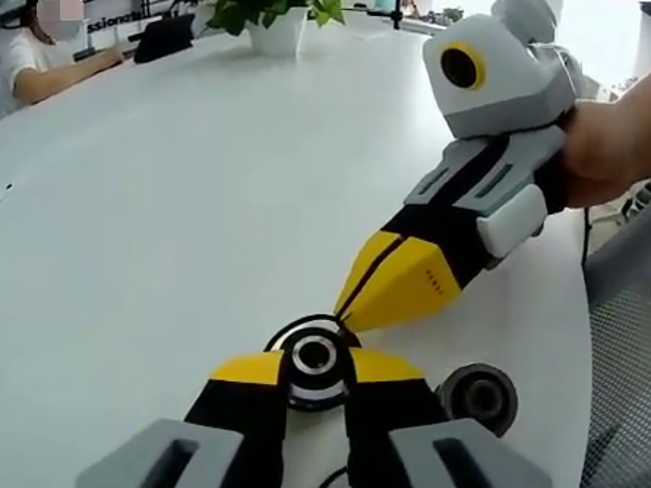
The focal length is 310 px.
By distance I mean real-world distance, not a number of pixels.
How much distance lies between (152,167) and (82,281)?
0.148m

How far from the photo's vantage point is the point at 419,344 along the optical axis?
0.157 m

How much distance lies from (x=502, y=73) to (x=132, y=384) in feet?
0.797

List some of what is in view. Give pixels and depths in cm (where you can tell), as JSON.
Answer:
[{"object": "black rubber ring", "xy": [303, 323]}, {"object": "metal wheel", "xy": [313, 354], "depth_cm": 13.2}]

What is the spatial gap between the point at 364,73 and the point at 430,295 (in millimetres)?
553

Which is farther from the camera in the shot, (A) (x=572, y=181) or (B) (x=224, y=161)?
(B) (x=224, y=161)

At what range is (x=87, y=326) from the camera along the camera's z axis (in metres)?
0.147

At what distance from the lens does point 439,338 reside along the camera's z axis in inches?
6.25

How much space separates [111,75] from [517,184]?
963 mm

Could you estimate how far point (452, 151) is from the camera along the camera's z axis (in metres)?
0.170

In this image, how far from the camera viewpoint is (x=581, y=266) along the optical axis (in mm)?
199

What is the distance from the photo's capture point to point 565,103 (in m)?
0.110

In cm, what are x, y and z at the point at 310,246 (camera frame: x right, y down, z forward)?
(-1.0, 0.2, 20.6)

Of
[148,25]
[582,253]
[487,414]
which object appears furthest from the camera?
[148,25]

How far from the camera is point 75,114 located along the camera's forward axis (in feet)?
1.345

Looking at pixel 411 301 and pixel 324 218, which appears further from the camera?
pixel 324 218

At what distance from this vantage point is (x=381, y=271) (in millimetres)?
124

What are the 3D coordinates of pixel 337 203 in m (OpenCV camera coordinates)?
(0.009, -0.031, 0.239)
